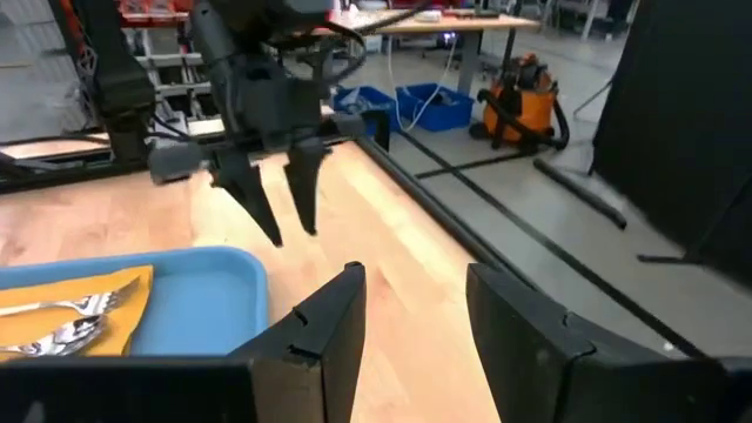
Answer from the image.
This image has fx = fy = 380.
**If air were blown at the fork located at <95, 304> from the photo's middle outward, which way would the fork located at <95, 304> be pushed, right or left?**
left

**With a left-right mirroring error, which side of the gripper would the fork located at <95, 304> show up on in the camera image, right or left?**
right

